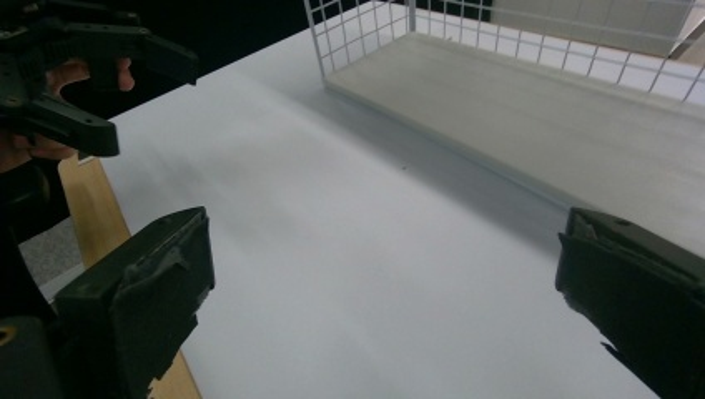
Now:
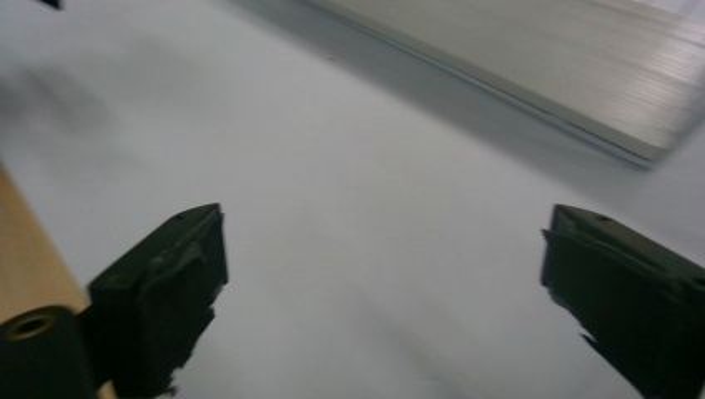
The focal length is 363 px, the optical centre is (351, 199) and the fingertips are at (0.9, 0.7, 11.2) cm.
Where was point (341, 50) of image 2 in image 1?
[413, 157]
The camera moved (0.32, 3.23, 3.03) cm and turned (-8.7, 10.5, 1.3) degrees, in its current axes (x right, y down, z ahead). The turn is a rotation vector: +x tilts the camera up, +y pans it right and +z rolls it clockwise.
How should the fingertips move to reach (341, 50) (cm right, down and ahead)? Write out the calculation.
In image 1: (413, 157)
Lens distortion: small
Corrected for the turn = (413, 157) rotated by (8.7, -10.5, -1.3) degrees = (345, 100)
Shift in y = 100 - 50 = 50 px
Pixels from centre = 100 - 199 = -99 px
Depth = (focal length * move down - pixels from centre * move ahead) / shift = (363 * 3.23 - (-99) * 3.03) / 50 = (1172.49 - (-299.97)) / 50 = 1472.46 / 50 = 29.4 cm
Right of the camera = (x - centre x) * depth / focal length = (341 - 351) * 29.4 / 363 = -0.8 cm
Down from the camera = (y - centre y) * depth / focal length = (50 - 199) * 29.4 / 363 = -12.1 cm
From the fingertips = (right, down, depth) - fingertips = (-0.8, -12.1, 29.4) - (0.9, 0.7, 11.2) = (-1.7, -12.8, 18.2) cm
Would closing now pinch that exact spot? no
